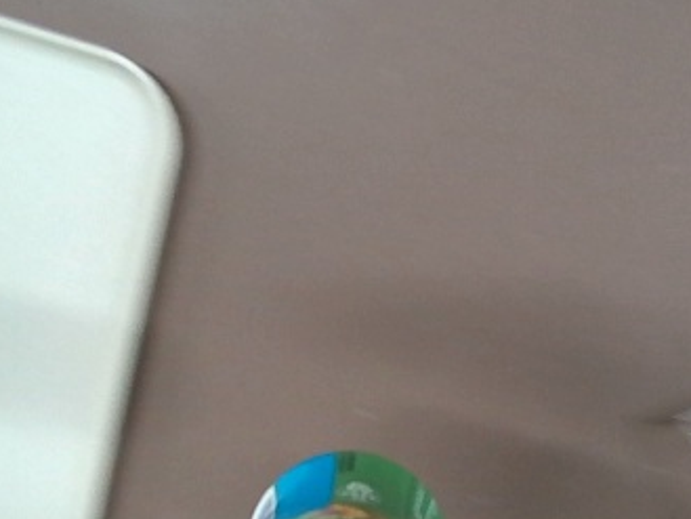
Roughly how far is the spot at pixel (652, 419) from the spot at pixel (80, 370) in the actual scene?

26.0 cm.

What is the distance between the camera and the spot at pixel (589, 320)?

35.1 cm.

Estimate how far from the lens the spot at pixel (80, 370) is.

36.7 cm.

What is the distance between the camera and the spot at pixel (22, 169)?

35.4 cm.

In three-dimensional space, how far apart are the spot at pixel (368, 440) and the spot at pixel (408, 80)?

15.8 cm.

